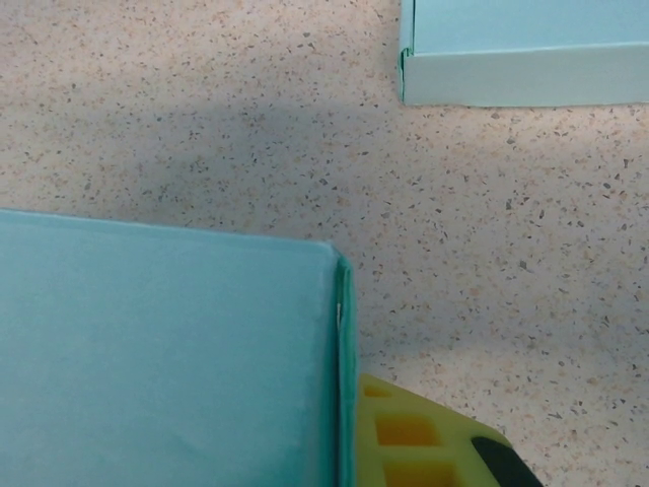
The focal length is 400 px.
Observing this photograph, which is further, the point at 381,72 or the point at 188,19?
the point at 188,19

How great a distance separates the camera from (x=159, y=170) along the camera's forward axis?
24.6cm

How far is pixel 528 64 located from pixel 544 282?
0.339 ft

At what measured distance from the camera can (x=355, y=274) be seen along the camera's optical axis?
20.6 cm

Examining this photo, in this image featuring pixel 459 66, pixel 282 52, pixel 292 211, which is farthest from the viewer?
pixel 282 52

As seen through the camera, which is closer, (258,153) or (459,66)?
(459,66)

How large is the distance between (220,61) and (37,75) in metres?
0.14

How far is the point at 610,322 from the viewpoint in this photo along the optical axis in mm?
179

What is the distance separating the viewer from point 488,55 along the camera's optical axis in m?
0.18

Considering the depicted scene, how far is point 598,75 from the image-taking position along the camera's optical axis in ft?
0.61

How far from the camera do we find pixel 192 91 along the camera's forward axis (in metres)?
0.26

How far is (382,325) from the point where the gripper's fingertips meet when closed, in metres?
0.11

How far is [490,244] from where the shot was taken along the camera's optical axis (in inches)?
7.79

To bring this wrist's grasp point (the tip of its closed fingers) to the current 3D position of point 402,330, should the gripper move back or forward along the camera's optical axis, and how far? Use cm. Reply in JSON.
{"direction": "forward", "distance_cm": 10.1}

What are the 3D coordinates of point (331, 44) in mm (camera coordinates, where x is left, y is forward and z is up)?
(-3, 249, 128)

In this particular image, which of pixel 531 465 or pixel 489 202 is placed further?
pixel 489 202

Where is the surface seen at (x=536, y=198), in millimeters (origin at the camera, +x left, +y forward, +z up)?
(-107, 200, 25)

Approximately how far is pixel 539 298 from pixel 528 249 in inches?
0.97

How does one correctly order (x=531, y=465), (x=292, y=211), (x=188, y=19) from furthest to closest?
(x=188, y=19) > (x=292, y=211) > (x=531, y=465)

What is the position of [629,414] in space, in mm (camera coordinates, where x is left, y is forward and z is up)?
(-129, 168, -71)

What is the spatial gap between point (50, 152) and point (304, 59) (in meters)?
0.18

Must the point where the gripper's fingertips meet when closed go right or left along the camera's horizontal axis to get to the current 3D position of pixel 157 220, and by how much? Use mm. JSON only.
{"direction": "left", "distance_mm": 102}

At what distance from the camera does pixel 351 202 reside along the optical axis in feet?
0.71

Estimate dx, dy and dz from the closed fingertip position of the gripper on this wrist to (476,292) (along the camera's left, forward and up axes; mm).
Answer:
(-72, 100, 13)

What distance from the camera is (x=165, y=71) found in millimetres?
268

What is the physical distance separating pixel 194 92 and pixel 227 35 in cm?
4.8

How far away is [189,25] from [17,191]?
16.2 centimetres
